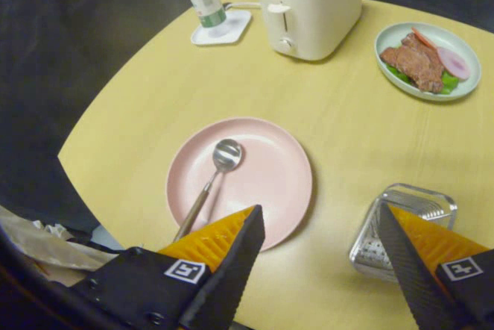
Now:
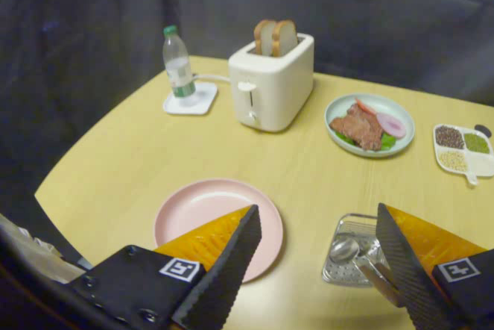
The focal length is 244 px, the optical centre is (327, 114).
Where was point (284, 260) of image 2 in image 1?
[313, 219]
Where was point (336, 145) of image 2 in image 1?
[387, 82]
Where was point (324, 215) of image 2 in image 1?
[365, 167]
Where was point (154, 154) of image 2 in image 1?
[177, 92]
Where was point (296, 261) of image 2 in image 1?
[323, 225]
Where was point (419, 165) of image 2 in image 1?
[483, 118]
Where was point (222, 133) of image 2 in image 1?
[253, 63]
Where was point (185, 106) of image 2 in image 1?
[215, 36]
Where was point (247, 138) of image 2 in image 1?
[281, 68]
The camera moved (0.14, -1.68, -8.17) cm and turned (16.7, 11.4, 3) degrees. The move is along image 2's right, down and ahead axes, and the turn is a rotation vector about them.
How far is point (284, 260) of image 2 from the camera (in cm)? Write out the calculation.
Match in image 1: (313, 219)
Lens distortion: too large to triangulate
Depth ≈ 28.8 cm
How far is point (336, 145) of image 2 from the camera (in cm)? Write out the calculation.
Match in image 1: (387, 82)
Lens distortion: too large to triangulate
Depth ≈ 49.2 cm
